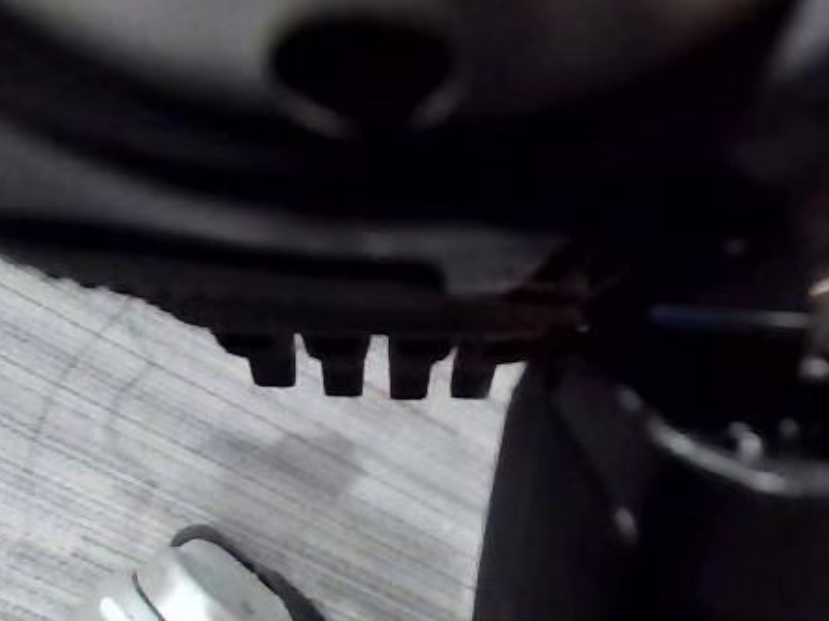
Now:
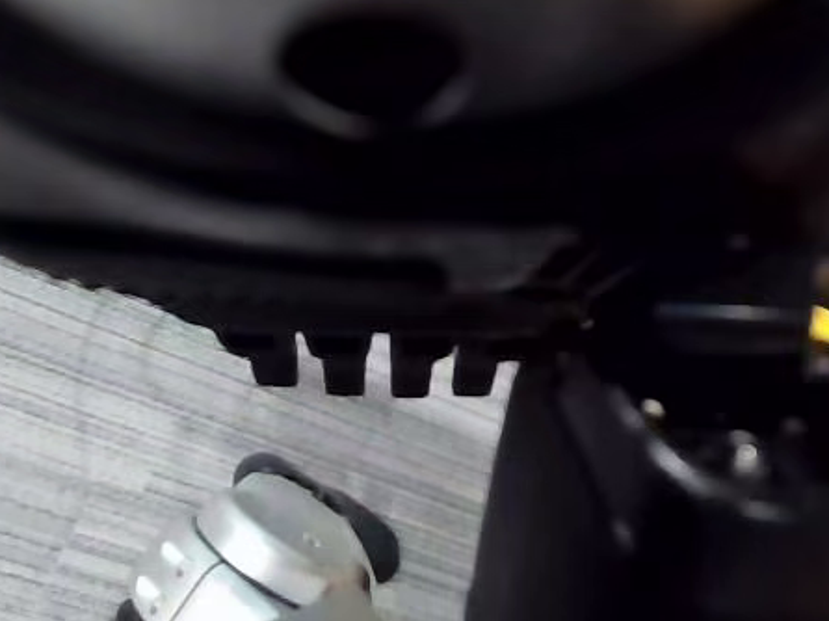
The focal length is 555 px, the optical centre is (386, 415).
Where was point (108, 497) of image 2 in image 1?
[33, 558]
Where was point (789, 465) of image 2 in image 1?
on the gripper
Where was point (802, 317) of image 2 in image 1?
on the gripper
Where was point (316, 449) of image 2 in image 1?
[259, 525]
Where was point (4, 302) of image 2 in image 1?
out of view
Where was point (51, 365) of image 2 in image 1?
out of view
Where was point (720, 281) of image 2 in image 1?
on the gripper
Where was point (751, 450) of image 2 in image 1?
on the gripper
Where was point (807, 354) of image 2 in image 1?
on the gripper
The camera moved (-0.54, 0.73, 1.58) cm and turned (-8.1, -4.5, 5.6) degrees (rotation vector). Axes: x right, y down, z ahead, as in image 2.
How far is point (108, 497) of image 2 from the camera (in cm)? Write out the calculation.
In image 1: (33, 558)
Lens distortion: small
With the camera's turn undone = (33, 558) rotated by (8.1, 4.5, -5.6) degrees = (111, 502)
Shift in y = 502 − 497 = 5 px, too small to triangulate
Depth ≈ 55.8 cm
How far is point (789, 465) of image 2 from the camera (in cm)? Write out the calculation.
In image 1: it moves with the camera, so can't triangulate
Depth ≈ 5.9 cm
